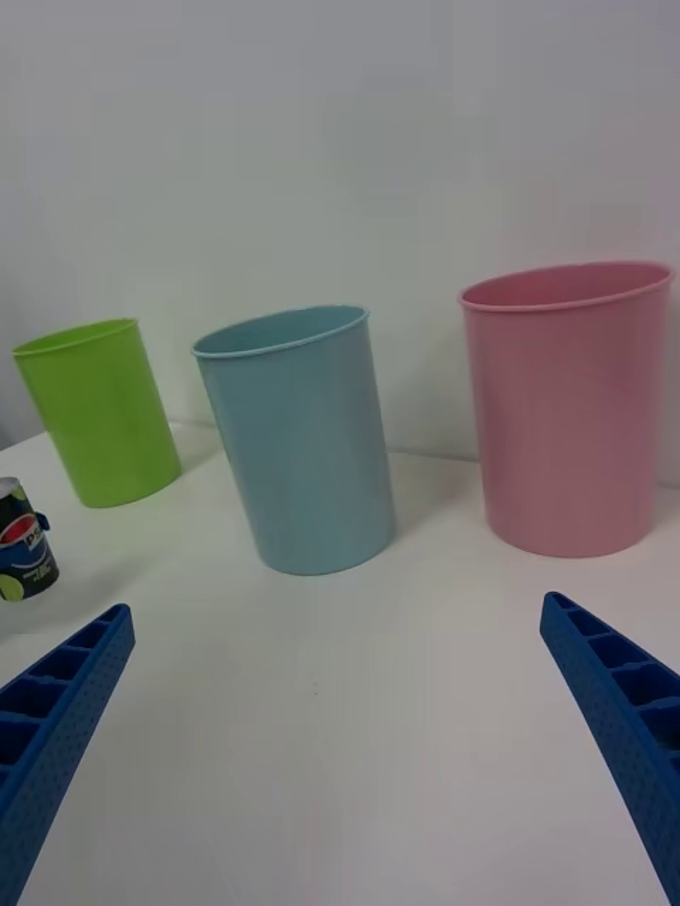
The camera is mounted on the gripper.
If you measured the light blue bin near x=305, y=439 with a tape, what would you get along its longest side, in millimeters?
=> 263
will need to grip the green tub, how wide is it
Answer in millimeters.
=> 146
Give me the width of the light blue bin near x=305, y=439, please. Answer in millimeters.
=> 138
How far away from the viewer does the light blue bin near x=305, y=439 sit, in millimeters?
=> 452
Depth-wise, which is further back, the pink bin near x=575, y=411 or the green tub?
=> green tub
